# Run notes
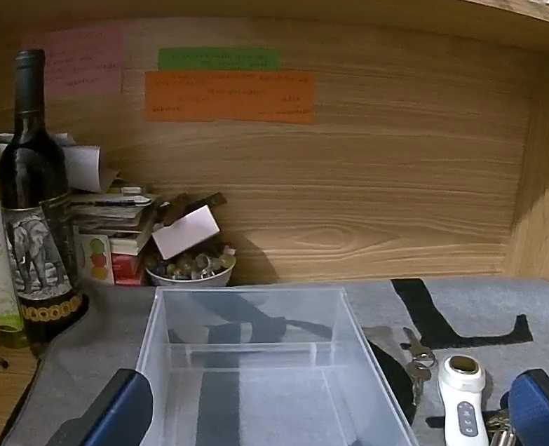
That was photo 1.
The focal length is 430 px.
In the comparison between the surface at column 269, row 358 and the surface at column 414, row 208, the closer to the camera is the surface at column 269, row 358.
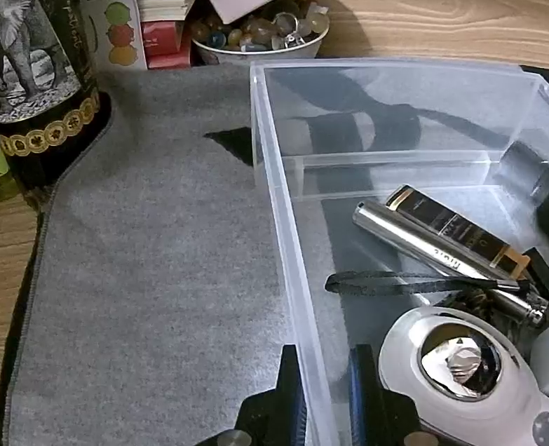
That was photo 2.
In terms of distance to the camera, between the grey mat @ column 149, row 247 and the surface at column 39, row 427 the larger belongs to the grey mat @ column 149, row 247.
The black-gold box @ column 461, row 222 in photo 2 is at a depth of 20.1 centimeters.
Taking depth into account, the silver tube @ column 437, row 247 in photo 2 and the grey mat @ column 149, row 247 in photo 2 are 14.1 centimeters apart.
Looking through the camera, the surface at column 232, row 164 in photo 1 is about 53.0 centimeters away.
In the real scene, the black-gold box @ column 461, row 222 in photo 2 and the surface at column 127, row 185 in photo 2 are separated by 18.4 centimeters, point to point.
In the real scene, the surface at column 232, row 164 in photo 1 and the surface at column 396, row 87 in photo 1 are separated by 22.8 centimeters, point to point.
